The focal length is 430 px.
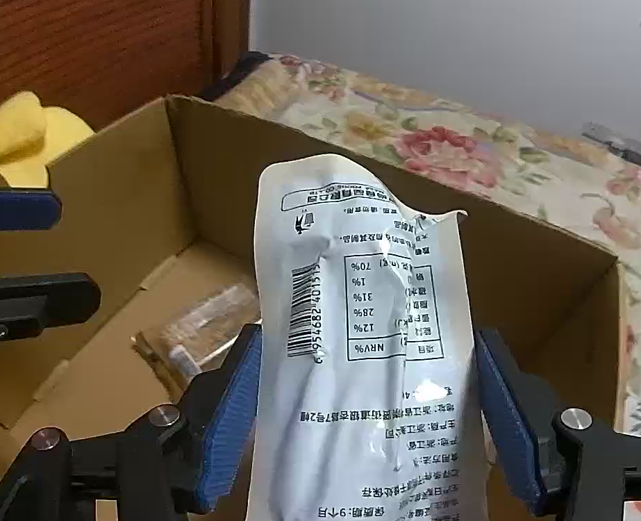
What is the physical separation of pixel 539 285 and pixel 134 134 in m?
0.271

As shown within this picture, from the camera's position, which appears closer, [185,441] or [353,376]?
[185,441]

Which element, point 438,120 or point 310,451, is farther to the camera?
point 438,120

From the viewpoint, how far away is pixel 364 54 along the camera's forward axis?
1917 millimetres

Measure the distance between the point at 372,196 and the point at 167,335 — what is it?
0.182 m

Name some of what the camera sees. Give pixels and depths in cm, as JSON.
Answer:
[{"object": "white snack bag", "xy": [376, 388], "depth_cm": 11.4}]

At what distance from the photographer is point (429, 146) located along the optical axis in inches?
40.36

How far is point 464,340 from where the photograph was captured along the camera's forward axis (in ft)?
0.387

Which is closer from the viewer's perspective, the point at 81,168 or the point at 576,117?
the point at 81,168

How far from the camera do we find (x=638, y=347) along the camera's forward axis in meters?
0.585

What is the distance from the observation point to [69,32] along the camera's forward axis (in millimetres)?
689

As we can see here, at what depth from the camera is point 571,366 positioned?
183mm

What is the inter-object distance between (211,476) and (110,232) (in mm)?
236

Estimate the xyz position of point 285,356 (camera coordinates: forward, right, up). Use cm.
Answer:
(12.4, -1.1, -2.8)

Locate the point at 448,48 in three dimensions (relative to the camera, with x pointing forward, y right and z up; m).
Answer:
(1.712, 0.567, 0.964)

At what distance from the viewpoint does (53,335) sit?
244mm

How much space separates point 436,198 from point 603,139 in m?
1.957

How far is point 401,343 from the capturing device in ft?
0.386
